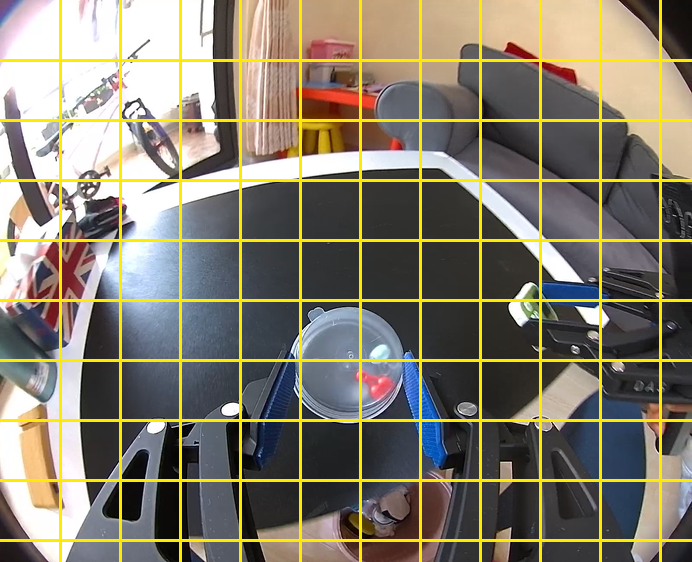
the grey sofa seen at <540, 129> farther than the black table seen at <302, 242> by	363 mm.
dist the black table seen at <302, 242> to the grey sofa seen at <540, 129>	1047 mm.
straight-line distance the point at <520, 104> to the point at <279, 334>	1142 mm.
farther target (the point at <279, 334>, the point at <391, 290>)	The point at <391, 290>.
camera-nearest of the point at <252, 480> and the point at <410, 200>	The point at <252, 480>.
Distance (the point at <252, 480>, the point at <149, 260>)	293 mm.
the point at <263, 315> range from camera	244 mm.
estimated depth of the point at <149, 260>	278 mm.
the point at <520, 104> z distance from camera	664 mm.
